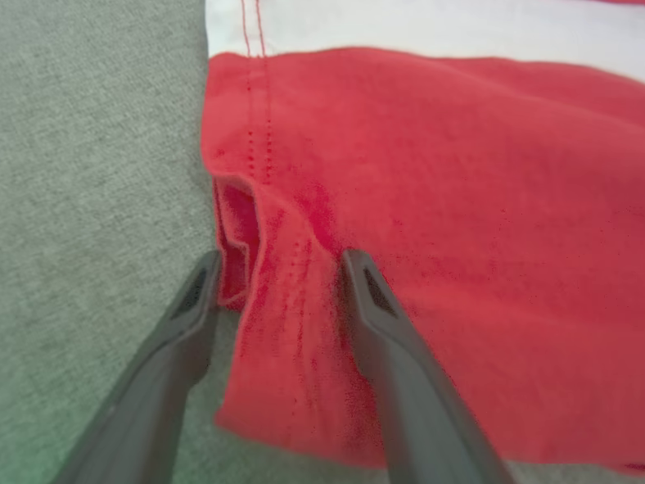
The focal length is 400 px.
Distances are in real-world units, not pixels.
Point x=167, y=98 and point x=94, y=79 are 2.5 centimetres apart.
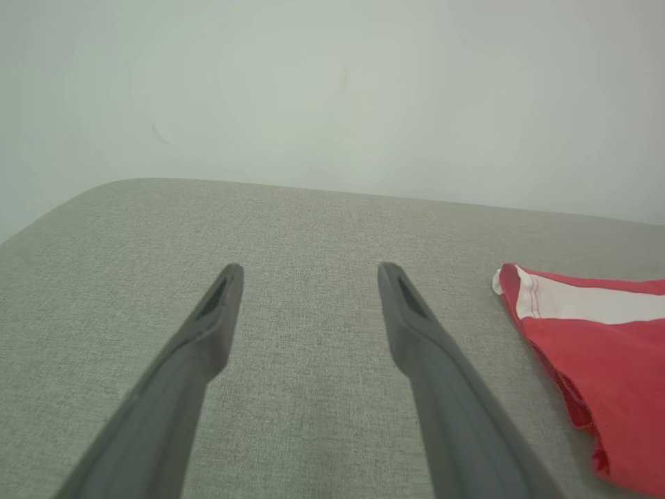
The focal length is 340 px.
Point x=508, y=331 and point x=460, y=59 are 47.2 centimetres apart.
